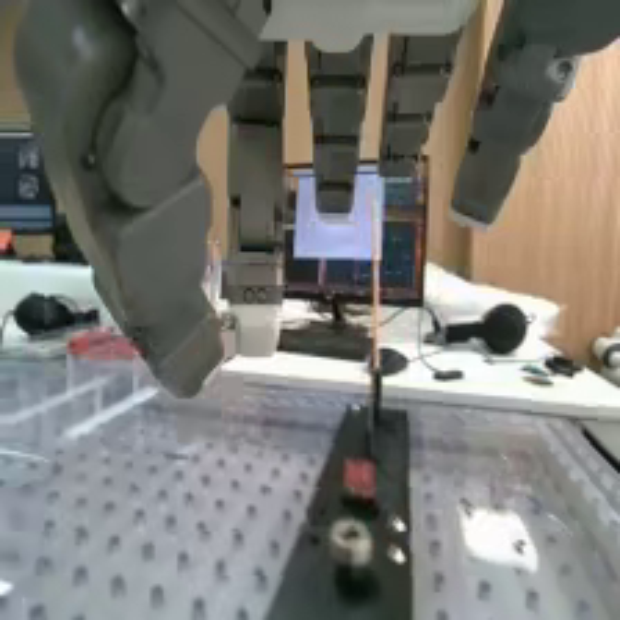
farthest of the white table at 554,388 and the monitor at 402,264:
The monitor
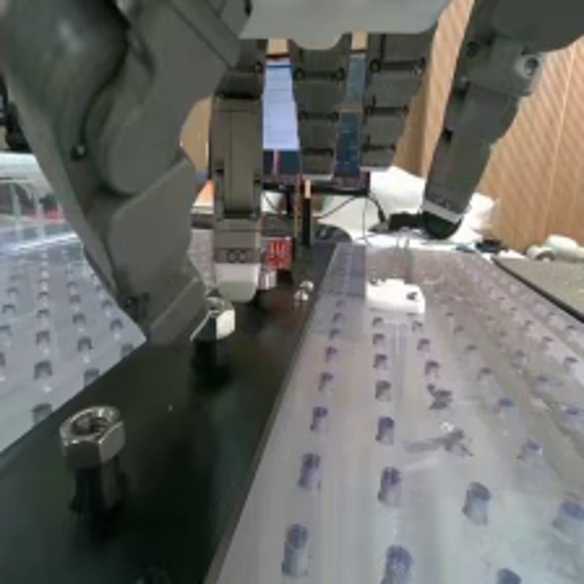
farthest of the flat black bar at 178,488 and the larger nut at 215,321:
The larger nut
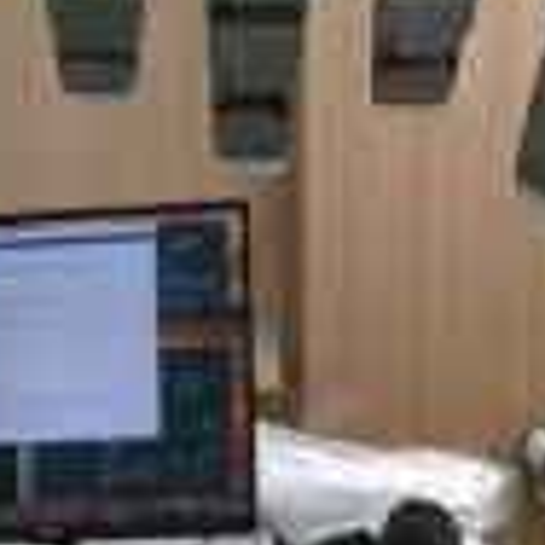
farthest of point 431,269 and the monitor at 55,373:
Point 431,269
